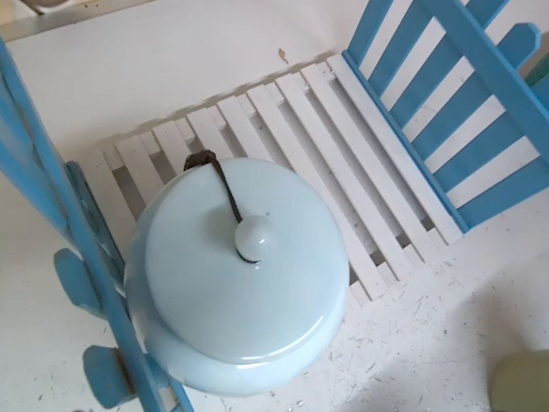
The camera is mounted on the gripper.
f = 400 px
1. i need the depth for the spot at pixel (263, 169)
20 centimetres
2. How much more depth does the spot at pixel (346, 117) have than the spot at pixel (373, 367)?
6 centimetres
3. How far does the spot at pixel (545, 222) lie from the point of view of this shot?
41 centimetres
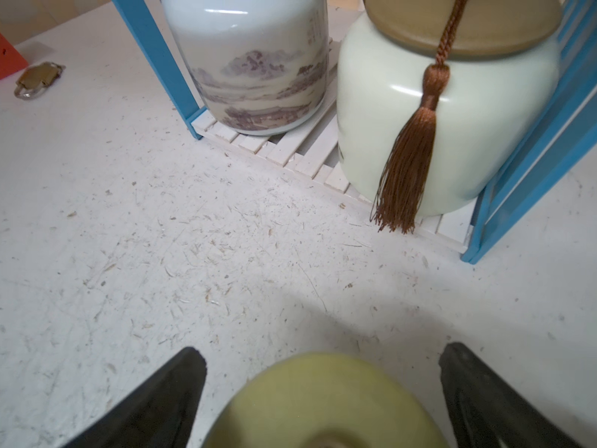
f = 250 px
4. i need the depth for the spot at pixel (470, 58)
11 centimetres
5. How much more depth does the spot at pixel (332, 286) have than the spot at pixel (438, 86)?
8 centimetres
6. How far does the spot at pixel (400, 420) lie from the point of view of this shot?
7 centimetres
